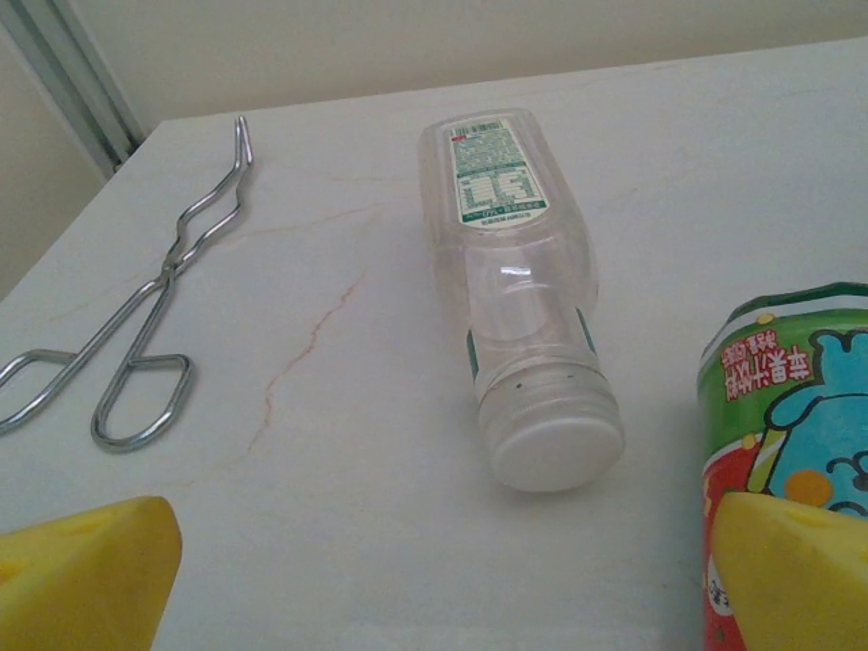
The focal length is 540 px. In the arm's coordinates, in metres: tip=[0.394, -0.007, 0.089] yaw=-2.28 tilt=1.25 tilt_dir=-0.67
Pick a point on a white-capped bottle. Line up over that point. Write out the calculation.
White-capped bottle: at (505, 224)
Where the gripper would land: (477, 648)
Error right in the picture ≈ 0.020 m
Error up in the picture ≈ 0.112 m
Picture right, in the arm's axes = (cos(yaw), sin(yaw)) = (cos(-2.28), sin(-2.28)) = (-0.651, -0.759)
Picture up, in the arm's axes = (-sin(yaw), cos(yaw)) = (0.759, -0.651)
Move = error right × picture right + error up × picture up = 0.020 × (-0.651, -0.759) + 0.112 × (0.759, -0.651) = (0.072, -0.088) m
Goal = tip + move = (0.394, -0.007) + (0.072, -0.088) = (0.466, -0.095) m
Length of the move = √(0.072² + (-0.088)²) = 0.114 m
Lined up already (within 0.02 m)? 0.114 ≥ 0.02, so no
